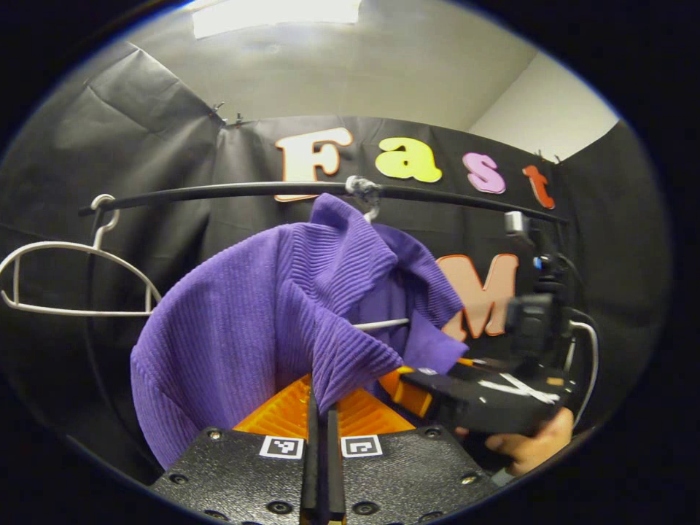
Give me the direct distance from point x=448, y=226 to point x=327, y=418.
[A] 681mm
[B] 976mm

A

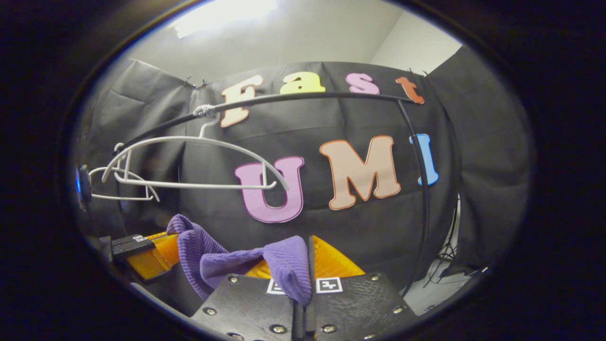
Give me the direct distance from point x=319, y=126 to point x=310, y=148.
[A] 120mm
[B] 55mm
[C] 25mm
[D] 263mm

A

